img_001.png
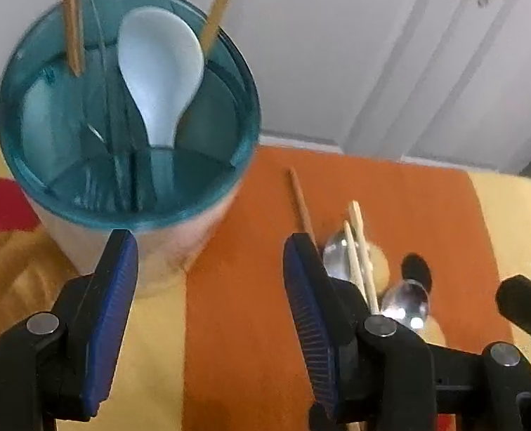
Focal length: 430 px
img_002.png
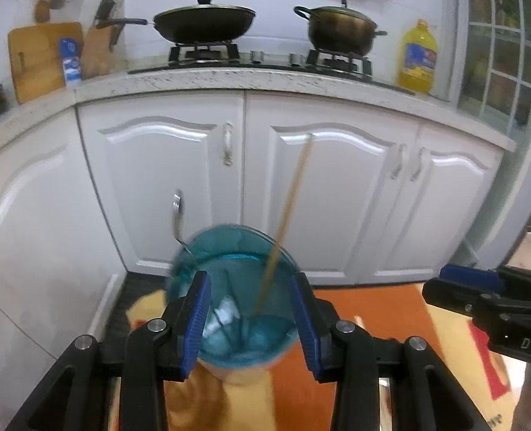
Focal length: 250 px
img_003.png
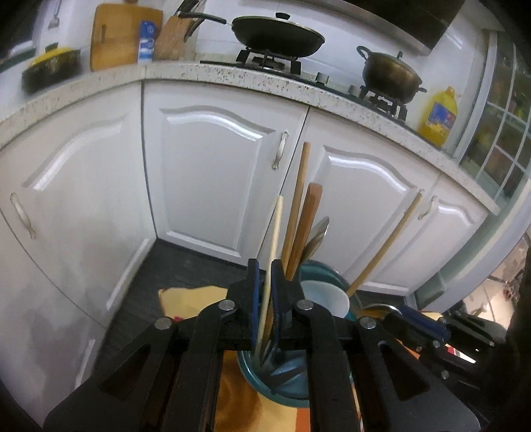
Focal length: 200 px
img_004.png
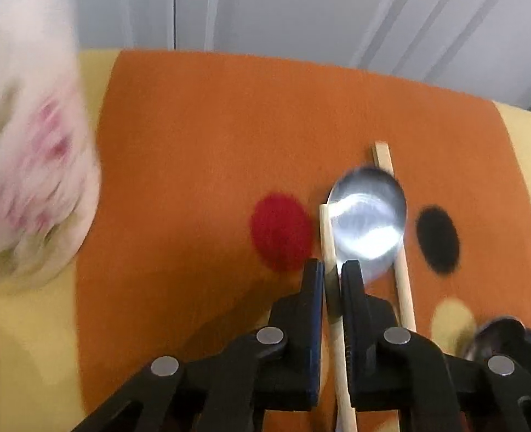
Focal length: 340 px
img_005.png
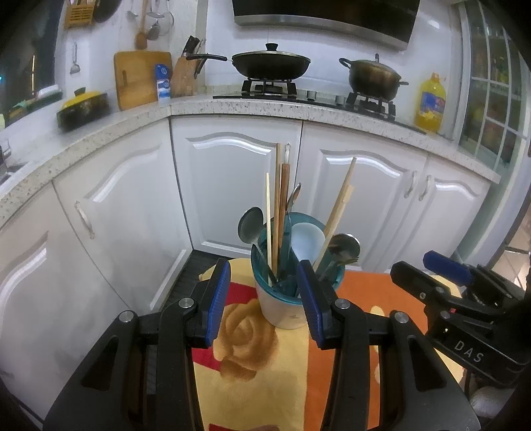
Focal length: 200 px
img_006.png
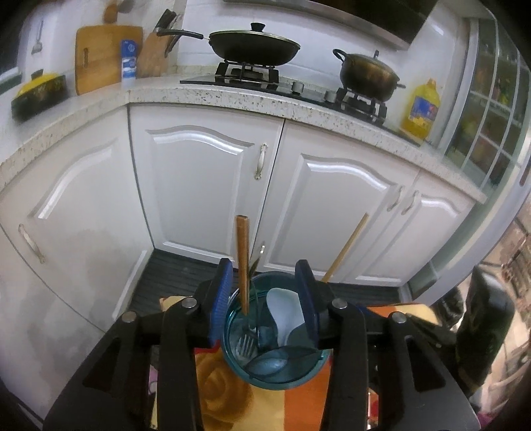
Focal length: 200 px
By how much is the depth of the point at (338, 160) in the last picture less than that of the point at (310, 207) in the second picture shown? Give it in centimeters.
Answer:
17.5 centimeters
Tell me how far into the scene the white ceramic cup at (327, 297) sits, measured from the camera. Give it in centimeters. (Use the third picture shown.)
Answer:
16.3 centimeters
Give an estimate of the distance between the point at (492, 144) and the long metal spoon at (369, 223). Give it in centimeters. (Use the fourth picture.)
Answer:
12.4 centimeters
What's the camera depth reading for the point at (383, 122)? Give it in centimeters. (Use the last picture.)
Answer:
59.9 centimeters
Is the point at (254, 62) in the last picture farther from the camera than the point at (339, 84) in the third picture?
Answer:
no
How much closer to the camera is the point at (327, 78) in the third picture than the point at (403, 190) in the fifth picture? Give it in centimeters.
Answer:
15.4 centimeters
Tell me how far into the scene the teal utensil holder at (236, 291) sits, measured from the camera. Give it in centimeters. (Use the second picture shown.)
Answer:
23.7 centimeters
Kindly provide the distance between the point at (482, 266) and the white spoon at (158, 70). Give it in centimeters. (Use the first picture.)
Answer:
29.5 centimeters
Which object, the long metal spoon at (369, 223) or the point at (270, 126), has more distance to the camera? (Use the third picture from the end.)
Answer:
the point at (270, 126)
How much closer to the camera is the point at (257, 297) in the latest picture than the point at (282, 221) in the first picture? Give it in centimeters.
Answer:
9.8 centimeters
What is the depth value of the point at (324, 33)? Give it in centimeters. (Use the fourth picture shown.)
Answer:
53.4 centimeters
